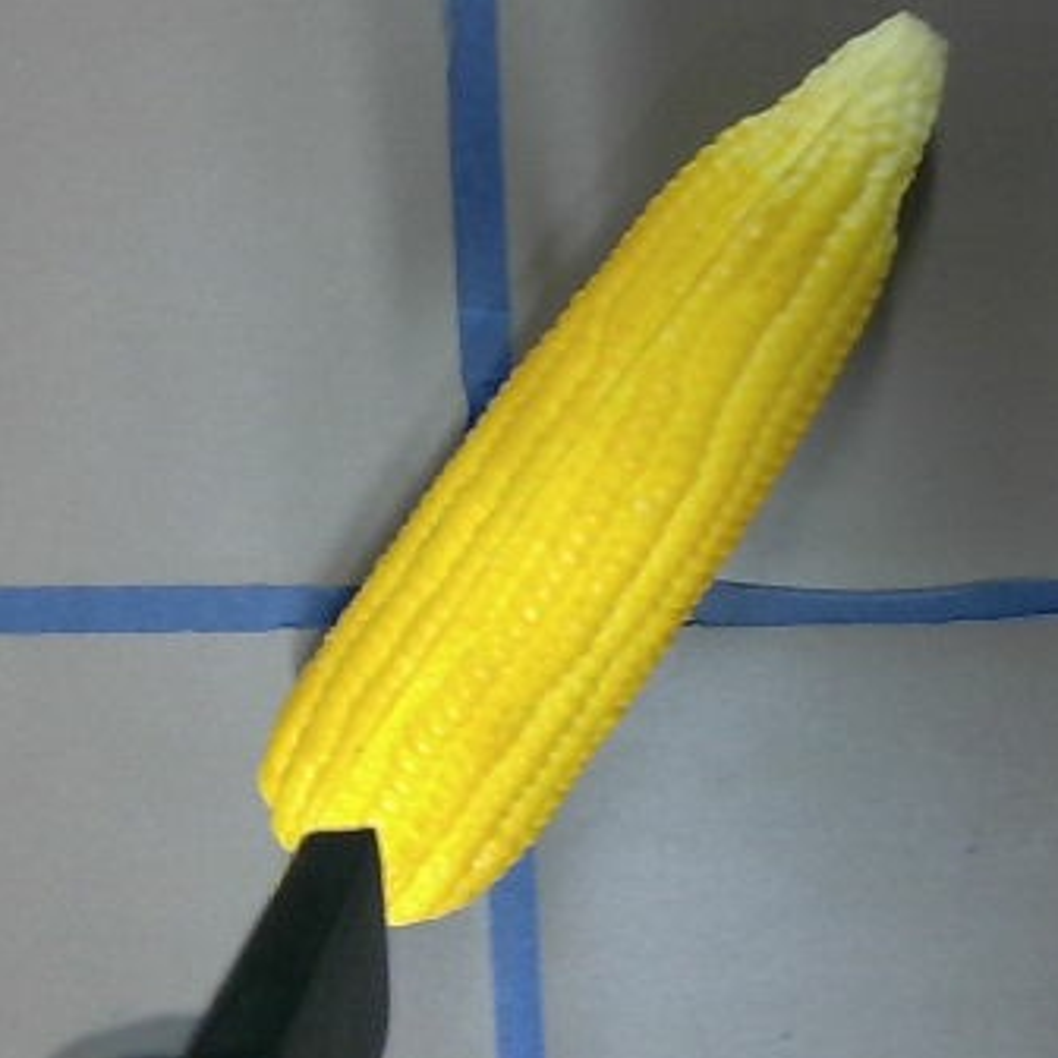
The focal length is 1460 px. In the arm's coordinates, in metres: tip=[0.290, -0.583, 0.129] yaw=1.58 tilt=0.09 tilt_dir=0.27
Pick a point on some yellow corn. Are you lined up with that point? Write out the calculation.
Yellow corn: pixel (618, 486)
Where the gripper would land: (761, 544)
Error right in the picture ~ -0.025 m
Error up in the picture ~ 0.015 m
Picture right, in the arm's axes = (cos(yaw), sin(yaw)) = (cos(1.58), sin(1.58)) = (-0.009, 1.000)
Picture up, in the arm's axes = (-sin(yaw), cos(yaw)) = (-1.000, -0.009)
Move = error right * picture right + error up * picture up = -0.025 * (-0.009, 1.000) + 0.015 * (-1.000, -0.009) = (-0.015, -0.025) m
Target = tip + move = (0.290, -0.583) + (-0.015, -0.025) = (0.275, -0.608) m
Length of the move = sqrt((-0.015)**2 + (-0.025)**2) = 0.029 m
Lined up (within 0.02 m)? 0.029 >= 0.02, so no
